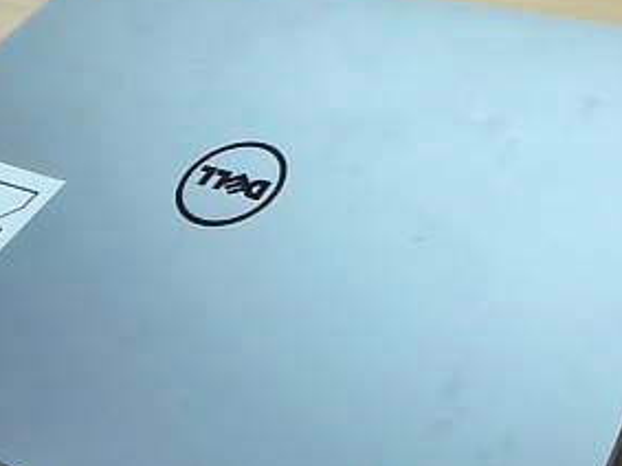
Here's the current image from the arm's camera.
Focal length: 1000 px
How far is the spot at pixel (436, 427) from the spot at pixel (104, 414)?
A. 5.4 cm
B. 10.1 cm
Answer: B. 10.1 cm
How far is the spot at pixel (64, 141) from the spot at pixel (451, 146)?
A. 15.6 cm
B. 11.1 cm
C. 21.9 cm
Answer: A. 15.6 cm
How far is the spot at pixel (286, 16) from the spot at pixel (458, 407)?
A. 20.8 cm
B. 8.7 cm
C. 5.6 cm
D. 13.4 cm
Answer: A. 20.8 cm
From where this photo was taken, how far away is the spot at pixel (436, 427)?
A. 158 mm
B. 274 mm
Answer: B. 274 mm
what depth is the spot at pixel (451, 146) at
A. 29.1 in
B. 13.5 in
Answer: B. 13.5 in
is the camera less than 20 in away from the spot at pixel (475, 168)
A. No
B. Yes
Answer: B. Yes
